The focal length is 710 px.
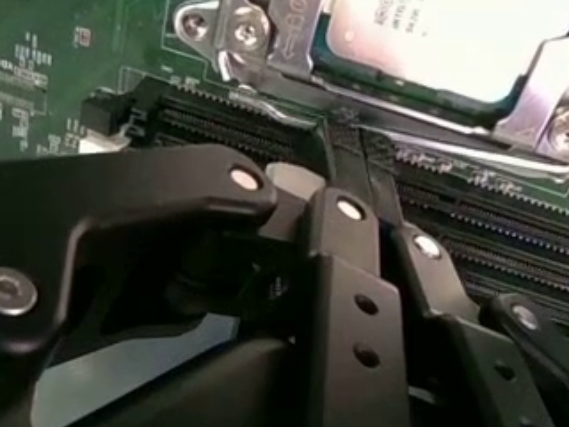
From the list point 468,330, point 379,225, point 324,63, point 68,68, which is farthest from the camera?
point 68,68

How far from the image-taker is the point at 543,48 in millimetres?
133

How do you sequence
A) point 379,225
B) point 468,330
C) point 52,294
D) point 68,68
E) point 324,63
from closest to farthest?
point 52,294
point 468,330
point 379,225
point 324,63
point 68,68

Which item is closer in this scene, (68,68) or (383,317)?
(383,317)

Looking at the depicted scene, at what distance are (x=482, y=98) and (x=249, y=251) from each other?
0.207 feet

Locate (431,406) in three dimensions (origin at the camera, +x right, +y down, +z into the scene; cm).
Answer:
(1.9, 2.6, 9.3)

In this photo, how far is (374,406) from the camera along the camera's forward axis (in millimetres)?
75

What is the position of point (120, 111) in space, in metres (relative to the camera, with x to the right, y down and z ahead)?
(-0.035, -0.022, 0.150)

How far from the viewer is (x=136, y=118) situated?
0.153m

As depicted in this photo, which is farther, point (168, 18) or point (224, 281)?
point (168, 18)

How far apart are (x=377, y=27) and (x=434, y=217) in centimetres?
4.9

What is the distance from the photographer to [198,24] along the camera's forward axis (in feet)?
0.504

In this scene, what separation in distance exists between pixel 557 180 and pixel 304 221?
0.227 ft

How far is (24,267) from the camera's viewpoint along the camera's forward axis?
0.246 feet

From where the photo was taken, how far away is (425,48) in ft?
0.449

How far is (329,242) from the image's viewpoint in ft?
0.341

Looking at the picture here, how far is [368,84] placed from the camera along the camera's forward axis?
14.8 cm

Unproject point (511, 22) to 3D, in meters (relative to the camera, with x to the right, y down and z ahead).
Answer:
(0.042, -0.036, 0.131)

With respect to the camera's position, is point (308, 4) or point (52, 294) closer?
point (52, 294)

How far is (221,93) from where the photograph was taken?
16.1cm

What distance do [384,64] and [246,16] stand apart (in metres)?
0.030

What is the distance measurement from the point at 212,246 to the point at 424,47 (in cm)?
6.2

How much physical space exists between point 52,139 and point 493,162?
0.107 m
